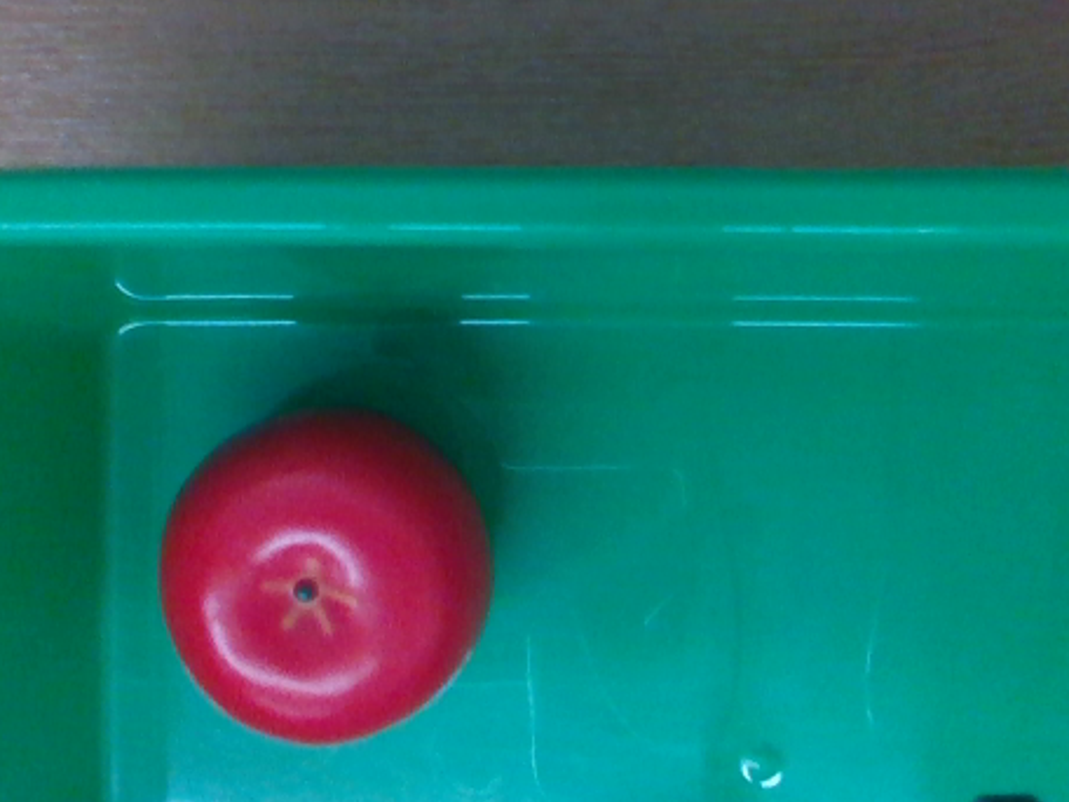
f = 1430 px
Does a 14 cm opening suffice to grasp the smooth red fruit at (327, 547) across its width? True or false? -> True
